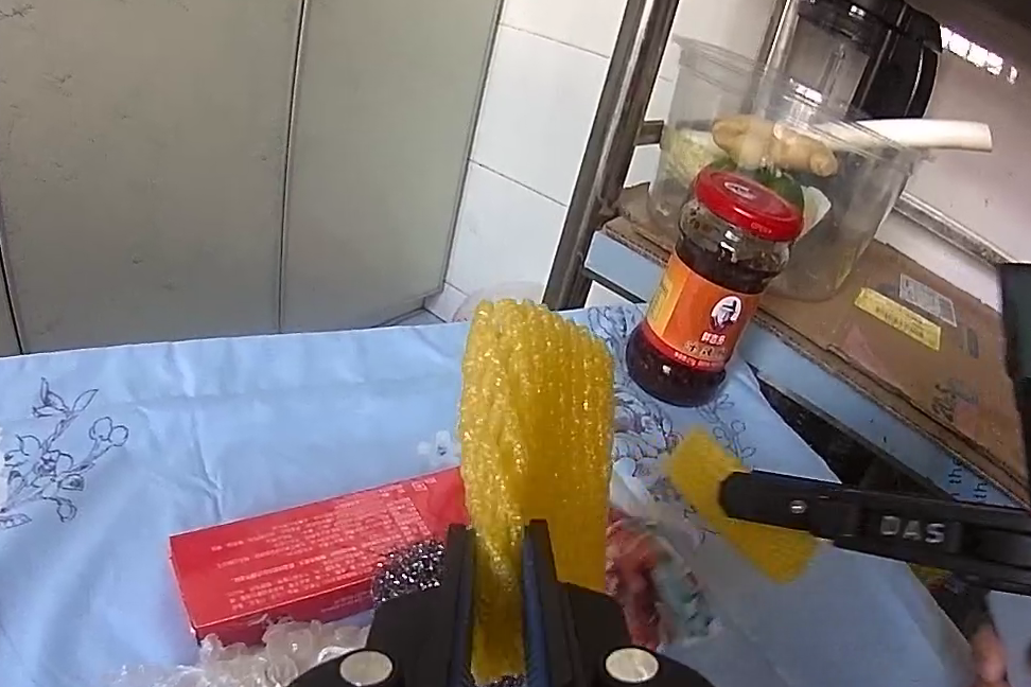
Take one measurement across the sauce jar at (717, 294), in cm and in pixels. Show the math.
True size ≈ 5.6 cm
Endpoints: (664, 269), (752, 311)
Size in the image = √((752 - 664)² + (311 - 269)²) = 98 px
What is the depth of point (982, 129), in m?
0.40
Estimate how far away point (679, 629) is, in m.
0.27
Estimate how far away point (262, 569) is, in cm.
22.0
